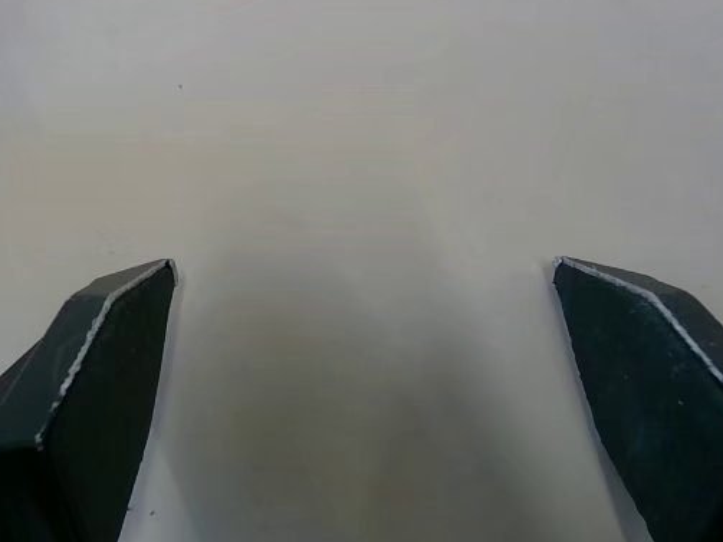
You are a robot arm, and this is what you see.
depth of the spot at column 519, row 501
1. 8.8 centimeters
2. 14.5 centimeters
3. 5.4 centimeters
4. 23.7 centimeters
1. 8.8 centimeters
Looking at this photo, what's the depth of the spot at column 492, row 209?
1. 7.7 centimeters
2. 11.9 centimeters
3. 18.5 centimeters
2. 11.9 centimeters
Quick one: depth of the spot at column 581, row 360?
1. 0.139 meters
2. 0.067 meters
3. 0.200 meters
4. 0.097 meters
4. 0.097 meters
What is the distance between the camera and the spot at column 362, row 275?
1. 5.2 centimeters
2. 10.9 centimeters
2. 10.9 centimeters
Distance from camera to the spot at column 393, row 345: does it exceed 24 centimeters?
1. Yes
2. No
2. No
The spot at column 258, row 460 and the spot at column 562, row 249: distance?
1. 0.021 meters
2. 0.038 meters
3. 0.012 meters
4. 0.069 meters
4. 0.069 meters
